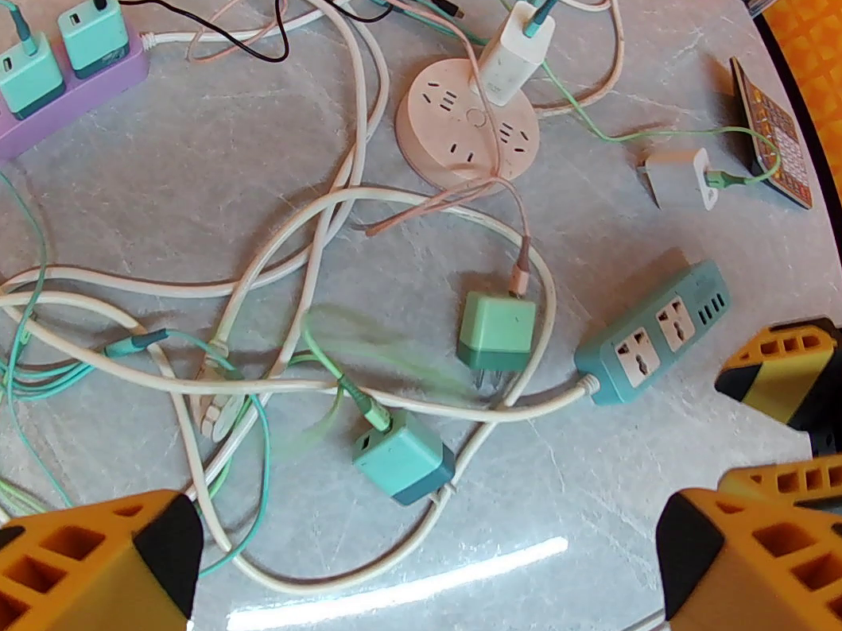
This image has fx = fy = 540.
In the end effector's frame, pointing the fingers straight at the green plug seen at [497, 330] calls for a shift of 6.2 centimeters to the right and 10.0 centimeters down.
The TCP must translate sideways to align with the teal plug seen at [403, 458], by 0.5 centimeters to the right.
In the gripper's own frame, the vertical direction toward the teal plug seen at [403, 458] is down.
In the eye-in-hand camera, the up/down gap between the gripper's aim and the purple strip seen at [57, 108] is 4.2 centimeters up.
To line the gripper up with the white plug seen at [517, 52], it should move 8.2 centimeters to the right and 5.3 centimeters up.
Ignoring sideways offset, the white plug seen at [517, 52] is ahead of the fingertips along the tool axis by 27.7 centimeters.
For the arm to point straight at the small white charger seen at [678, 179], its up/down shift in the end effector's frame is 4.3 centimeters down.
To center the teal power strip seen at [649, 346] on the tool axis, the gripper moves 18.4 centimeters to the right and 13.8 centimeters down.
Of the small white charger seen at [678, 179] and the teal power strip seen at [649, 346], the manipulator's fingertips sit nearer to the teal power strip.
